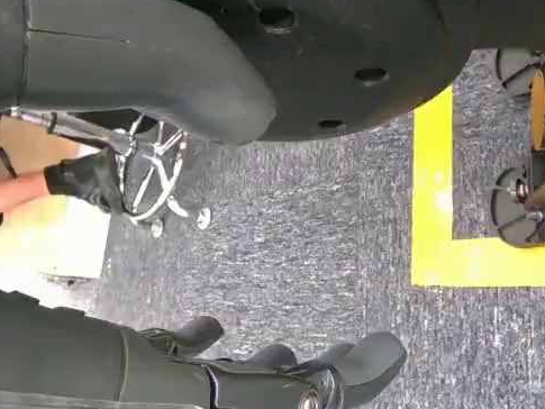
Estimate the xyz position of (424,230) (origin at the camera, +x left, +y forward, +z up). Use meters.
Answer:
(-0.168, 0.536, -0.029)

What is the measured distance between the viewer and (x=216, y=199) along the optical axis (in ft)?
2.71

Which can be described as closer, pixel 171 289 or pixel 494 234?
pixel 494 234

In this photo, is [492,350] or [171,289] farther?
[171,289]

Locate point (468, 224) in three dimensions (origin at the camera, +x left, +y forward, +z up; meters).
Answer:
(-0.203, 0.503, -0.021)

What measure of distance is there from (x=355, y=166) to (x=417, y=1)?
0.53 metres

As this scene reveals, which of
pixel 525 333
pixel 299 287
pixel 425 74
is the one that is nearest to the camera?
pixel 425 74

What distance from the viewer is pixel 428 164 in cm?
54.6

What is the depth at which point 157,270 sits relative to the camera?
913mm

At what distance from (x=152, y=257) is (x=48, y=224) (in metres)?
0.31

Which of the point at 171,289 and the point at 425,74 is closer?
the point at 425,74

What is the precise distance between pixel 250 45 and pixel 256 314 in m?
0.62

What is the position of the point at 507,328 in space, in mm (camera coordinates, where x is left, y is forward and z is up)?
(-224, 456, -119)

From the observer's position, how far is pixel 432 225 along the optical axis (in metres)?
0.53

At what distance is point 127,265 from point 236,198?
349mm

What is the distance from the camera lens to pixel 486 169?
1.649ft

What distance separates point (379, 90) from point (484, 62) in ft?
1.52

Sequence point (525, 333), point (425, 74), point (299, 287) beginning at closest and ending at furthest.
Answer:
point (425, 74) < point (525, 333) < point (299, 287)

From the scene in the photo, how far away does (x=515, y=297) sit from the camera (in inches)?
17.98

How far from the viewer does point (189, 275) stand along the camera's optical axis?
2.761 feet

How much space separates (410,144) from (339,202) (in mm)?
116

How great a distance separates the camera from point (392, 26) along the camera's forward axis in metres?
0.10

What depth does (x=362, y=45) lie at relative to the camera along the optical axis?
108mm
